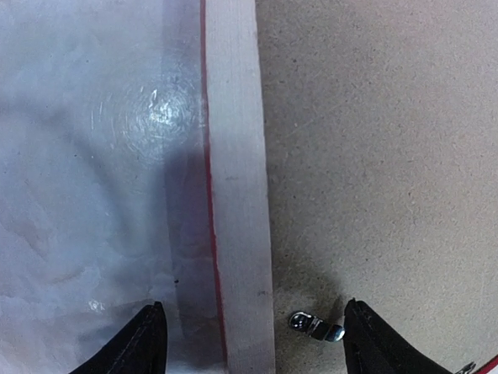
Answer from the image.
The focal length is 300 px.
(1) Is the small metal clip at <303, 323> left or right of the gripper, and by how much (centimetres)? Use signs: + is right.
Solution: +1.8
